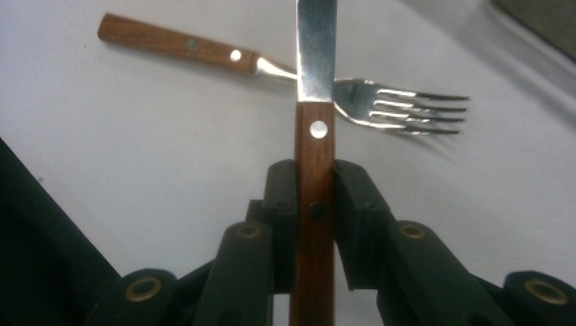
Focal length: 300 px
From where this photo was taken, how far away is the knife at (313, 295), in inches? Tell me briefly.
The distance from the camera to the knife at (313, 295) is 3.3 inches.
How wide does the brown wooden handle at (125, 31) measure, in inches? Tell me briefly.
The width across the brown wooden handle at (125, 31) works out to 0.5 inches.
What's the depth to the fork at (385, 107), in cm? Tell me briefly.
In camera coordinates, the fork at (385, 107) has a depth of 15.5 centimeters.
